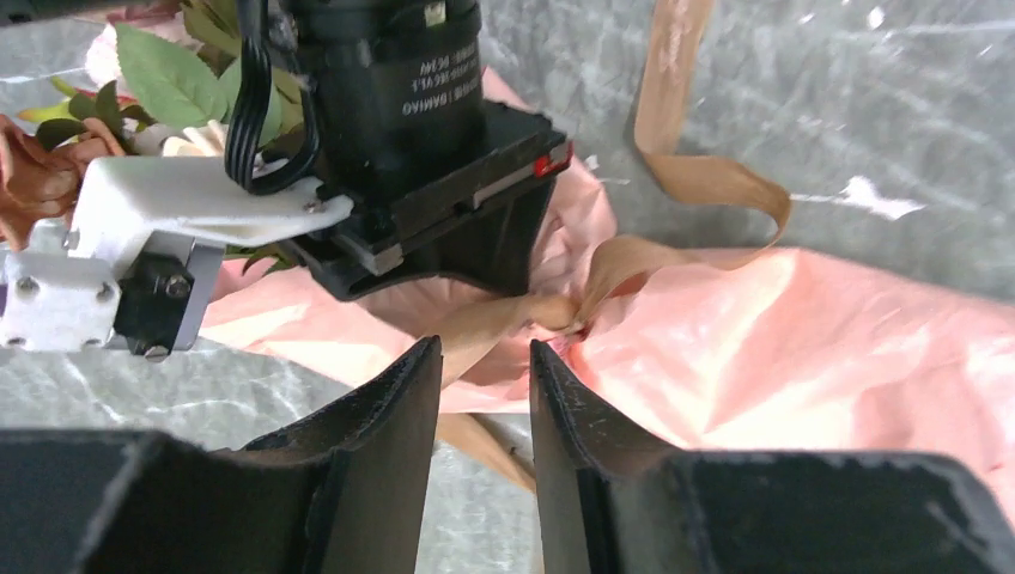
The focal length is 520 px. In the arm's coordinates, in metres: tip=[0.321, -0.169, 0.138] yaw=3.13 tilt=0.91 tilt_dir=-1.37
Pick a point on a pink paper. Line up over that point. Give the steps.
Pink paper: at (801, 352)
Spot straight below the gripper: (558, 321)
Error right in the image ≈ 0.106 m
Error up in the image ≈ -0.006 m
Image right, in the arm's axes = (cos(yaw), sin(yaw)) = (cos(3.13), sin(3.13)) = (-1.000, 0.012)
Image up, in the arm's axes = (-sin(yaw), cos(yaw)) = (-0.012, -1.000)
Move = error right × image right + error up × image up = 0.106 × (-1.000, 0.012) + (-0.006) × (-0.012, -1.000) = (-0.106, 0.007) m
Goal = tip + move = (0.321, -0.169) + (-0.106, 0.007) = (0.215, -0.162) m
Distance to move = √((-0.106)² + 0.007²) = 0.106 m
Lined up to begin with (within 0.02 m)? 0.106 ≥ 0.02, so no
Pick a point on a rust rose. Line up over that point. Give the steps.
Rust rose: at (40, 173)
Spot straight below the gripper: (558, 321)
Error right in the image ≈ -0.205 m
Error up in the image ≈ 0.064 m
Image right, in the arm's axes = (cos(yaw), sin(yaw)) = (cos(3.13), sin(3.13)) = (-1.000, 0.012)
Image up, in the arm's axes = (-sin(yaw), cos(yaw)) = (-0.012, -1.000)
Move = error right × image right + error up × image up = -0.205 × (-1.000, 0.012) + 0.064 × (-0.012, -1.000) = (0.204, -0.066) m
Goal = tip + move = (0.321, -0.169) + (0.204, -0.066) = (0.525, -0.235) m
Distance to move = √(0.204² + (-0.066)²) = 0.214 m
Lined up to begin with (within 0.02 m)? 0.214 ≥ 0.02, so no
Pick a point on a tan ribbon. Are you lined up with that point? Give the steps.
Tan ribbon: at (703, 179)
Spot straight below the gripper: (558, 321)
Error right in the image ≈ 0.069 m
Error up in the image ≈ 0.071 m
Image right, in the arm's axes = (cos(yaw), sin(yaw)) = (cos(3.13), sin(3.13)) = (-1.000, 0.012)
Image up, in the arm's axes = (-sin(yaw), cos(yaw)) = (-0.012, -1.000)
Move = error right × image right + error up × image up = 0.069 × (-1.000, 0.012) + 0.071 × (-0.012, -1.000) = (-0.070, -0.070) m
Goal = tip + move = (0.321, -0.169) + (-0.070, -0.070) = (0.251, -0.239) m
Distance to move = √((-0.070)² + (-0.070)²) = 0.099 m
Lined up (within 0.02 m)? 0.099 ≥ 0.02, so no
